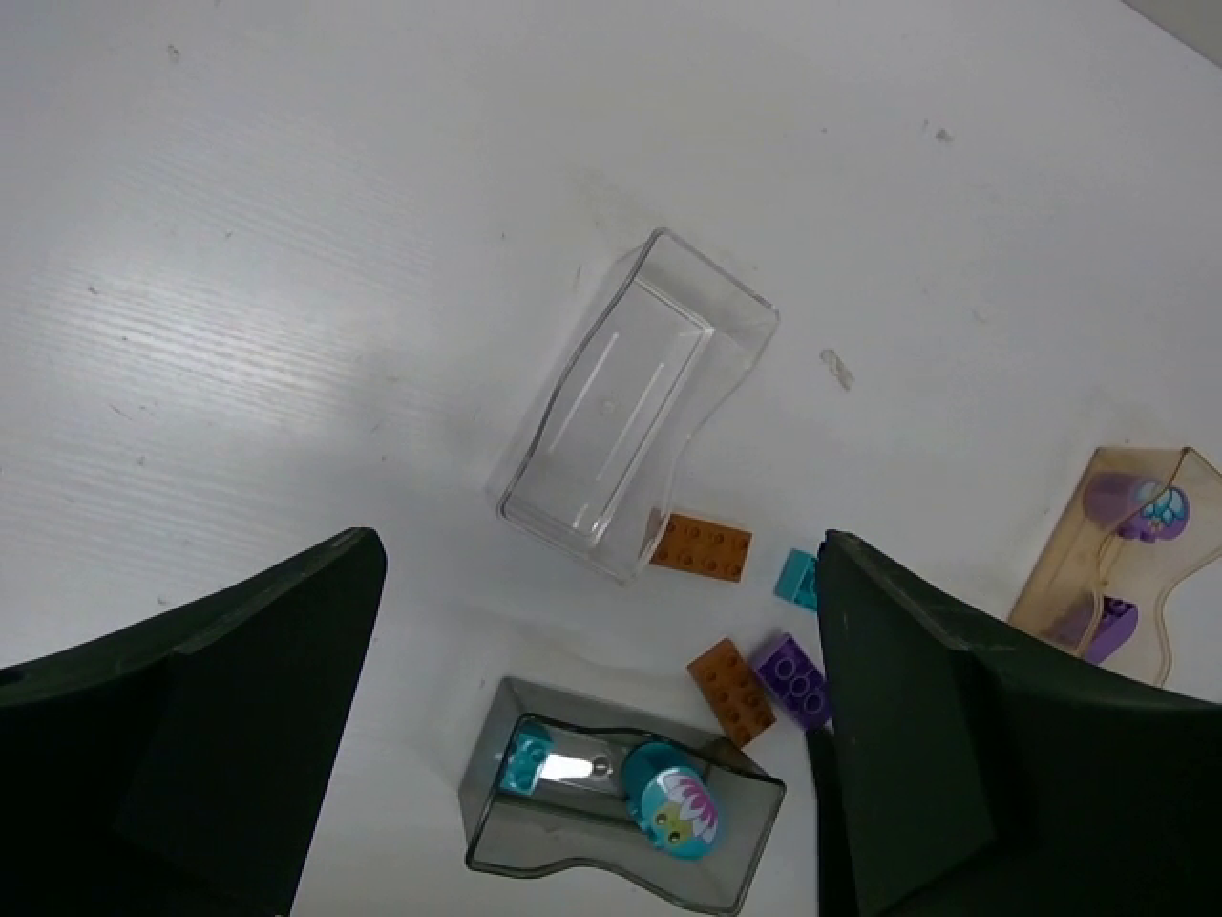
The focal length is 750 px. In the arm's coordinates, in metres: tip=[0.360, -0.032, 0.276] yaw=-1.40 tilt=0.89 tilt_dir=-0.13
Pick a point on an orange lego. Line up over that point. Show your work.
Orange lego: pixel (728, 682)
Spot straight below the gripper: (437, 474)
Gap right in the image ≈ 0.171 m
Gap up in the image ≈ -0.129 m
Image right, in the arm's axes = (cos(yaw), sin(yaw)) = (cos(-1.40), sin(-1.40)) = (0.170, -0.985)
Image up, in the arm's axes = (-sin(yaw), cos(yaw)) = (0.985, 0.170)
Move = gap right × image right + gap up × image up = 0.171 × (0.170, -0.985) + (-0.129) × (0.985, 0.170) = (-0.098, -0.190) m
New position = tip + move = (0.360, -0.032) + (-0.098, -0.190) = (0.262, -0.222) m
Length of the move = √((-0.098)² + (-0.190)²) = 0.214 m
Lined up to begin with (within 0.02 m)? 0.214 ≥ 0.02, so no
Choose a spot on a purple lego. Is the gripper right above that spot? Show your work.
Purple lego: pixel (783, 667)
Spot straight below the gripper: (437, 474)
Gap right in the image ≈ 0.204 m
Gap up in the image ≈ -0.121 m
Image right, in the arm's axes = (cos(yaw), sin(yaw)) = (cos(-1.40), sin(-1.40)) = (0.170, -0.985)
Image up, in the arm's axes = (-sin(yaw), cos(yaw)) = (0.985, 0.170)
Move = gap right × image right + gap up × image up = 0.204 × (0.170, -0.985) + (-0.121) × (0.985, 0.170) = (-0.085, -0.222) m
New position = tip + move = (0.360, -0.032) + (-0.085, -0.222) = (0.275, -0.254) m
Length of the move = √((-0.085)² + (-0.222)²) = 0.238 m
Lined up (within 0.02 m)? 0.238 ≥ 0.02, so no
